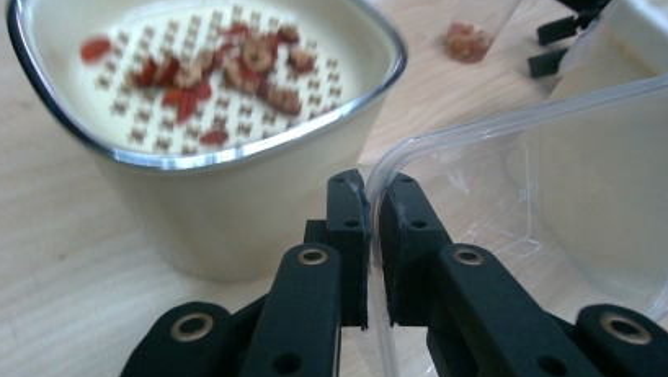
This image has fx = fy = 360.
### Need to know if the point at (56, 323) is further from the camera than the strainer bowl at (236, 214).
yes

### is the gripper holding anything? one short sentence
Yes, it's gripping the edge of a clear plastic container.

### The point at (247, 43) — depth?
7.2 inches

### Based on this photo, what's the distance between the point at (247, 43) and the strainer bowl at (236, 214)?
3.6 inches

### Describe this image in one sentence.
A black gripper is closed on the edge of a clear plastic container beside a cream container with a perforated-looking bottom and reddish dried pieces in it, all on a light wood-grain surface.

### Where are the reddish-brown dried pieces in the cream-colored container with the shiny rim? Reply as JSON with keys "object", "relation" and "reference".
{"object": "reddish-brown dried pieces", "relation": "in", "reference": "cream-colored container"}

